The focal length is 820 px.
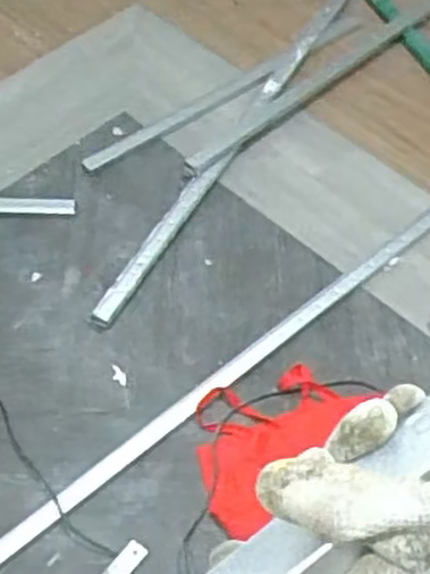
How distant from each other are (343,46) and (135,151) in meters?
0.654

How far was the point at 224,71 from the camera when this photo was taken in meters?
2.224

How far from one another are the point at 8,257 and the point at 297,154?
72.9 cm

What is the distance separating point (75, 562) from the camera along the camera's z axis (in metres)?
1.412

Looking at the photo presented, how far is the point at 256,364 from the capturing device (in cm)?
163.6

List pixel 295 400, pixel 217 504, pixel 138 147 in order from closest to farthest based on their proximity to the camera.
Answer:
pixel 217 504, pixel 295 400, pixel 138 147

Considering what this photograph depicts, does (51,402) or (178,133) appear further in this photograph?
(178,133)

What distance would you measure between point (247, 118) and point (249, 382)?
2.509 ft

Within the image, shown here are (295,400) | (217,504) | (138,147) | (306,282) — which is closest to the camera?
(217,504)

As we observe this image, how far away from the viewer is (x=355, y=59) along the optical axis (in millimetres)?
2228

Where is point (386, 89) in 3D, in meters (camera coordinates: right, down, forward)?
(0.443, -0.507, 2.185)

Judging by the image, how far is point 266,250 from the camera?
6.031 ft

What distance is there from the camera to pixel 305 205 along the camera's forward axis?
75.27 inches

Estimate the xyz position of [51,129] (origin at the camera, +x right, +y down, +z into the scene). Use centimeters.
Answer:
(-43.0, -41.1, 220.4)

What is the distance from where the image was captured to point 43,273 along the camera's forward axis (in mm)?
1831

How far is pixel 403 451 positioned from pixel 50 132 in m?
2.014

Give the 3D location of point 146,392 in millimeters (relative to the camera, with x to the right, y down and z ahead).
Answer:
(-137, 213, 1640)

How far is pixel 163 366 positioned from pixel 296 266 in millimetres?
374

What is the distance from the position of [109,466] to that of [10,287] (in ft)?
1.700

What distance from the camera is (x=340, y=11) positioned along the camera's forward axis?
2.311 m

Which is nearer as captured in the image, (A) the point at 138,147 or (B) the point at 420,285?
(B) the point at 420,285

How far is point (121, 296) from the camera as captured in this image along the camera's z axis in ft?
5.755

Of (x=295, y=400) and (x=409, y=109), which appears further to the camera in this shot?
(x=409, y=109)
